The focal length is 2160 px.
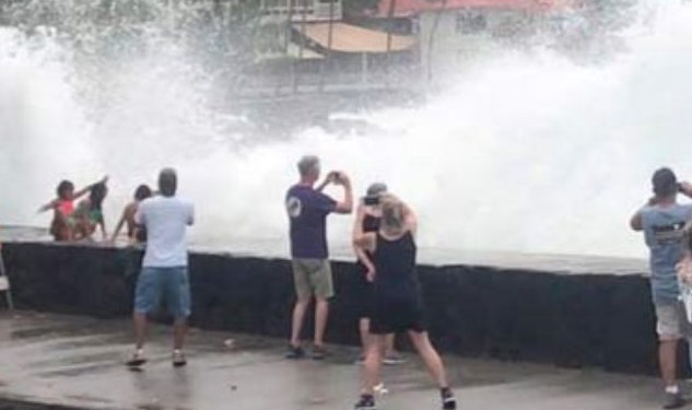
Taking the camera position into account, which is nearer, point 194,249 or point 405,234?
point 405,234

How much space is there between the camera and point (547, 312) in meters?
17.1

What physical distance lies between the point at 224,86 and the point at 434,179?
20881 mm

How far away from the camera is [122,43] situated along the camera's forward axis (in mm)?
47020

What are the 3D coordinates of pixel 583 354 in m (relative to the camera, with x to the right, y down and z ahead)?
(1.85, 1.16, 16.86)

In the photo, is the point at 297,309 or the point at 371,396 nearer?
the point at 371,396

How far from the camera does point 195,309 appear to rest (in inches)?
812

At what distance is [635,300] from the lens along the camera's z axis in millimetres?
16387

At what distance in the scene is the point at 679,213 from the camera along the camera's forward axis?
1485 centimetres

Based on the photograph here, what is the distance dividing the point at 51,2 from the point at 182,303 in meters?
43.4

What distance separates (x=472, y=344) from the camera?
1776cm

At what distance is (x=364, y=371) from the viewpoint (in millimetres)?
16033

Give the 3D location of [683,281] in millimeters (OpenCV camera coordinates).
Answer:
(1934, 438, 12411)

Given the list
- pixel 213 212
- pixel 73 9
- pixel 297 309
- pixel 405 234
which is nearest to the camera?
pixel 405 234

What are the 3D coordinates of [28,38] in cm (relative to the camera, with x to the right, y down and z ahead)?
(-661, -346, 4476)

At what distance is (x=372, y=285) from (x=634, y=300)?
2058 mm

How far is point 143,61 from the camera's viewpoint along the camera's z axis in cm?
4380

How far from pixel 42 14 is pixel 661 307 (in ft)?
150

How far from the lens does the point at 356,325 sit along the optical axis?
18850 millimetres

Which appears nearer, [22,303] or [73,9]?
[22,303]

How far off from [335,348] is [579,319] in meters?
2.85

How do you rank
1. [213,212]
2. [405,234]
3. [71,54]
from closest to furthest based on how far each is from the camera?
[405,234] < [213,212] < [71,54]

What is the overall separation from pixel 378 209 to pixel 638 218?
2.62 meters
